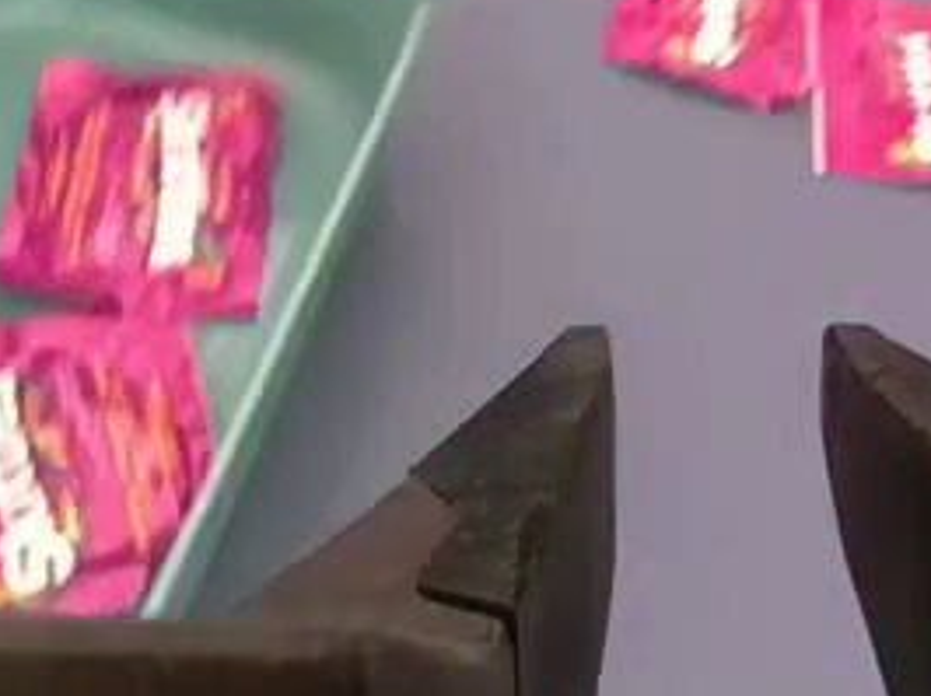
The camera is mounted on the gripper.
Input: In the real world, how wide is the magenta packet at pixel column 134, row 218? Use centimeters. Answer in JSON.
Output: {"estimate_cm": 7.3}
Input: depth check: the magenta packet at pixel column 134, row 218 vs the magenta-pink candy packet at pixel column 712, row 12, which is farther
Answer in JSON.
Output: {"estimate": "magenta-pink candy packet"}
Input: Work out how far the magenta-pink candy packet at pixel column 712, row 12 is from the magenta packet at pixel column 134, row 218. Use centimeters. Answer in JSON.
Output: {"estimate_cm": 21.3}
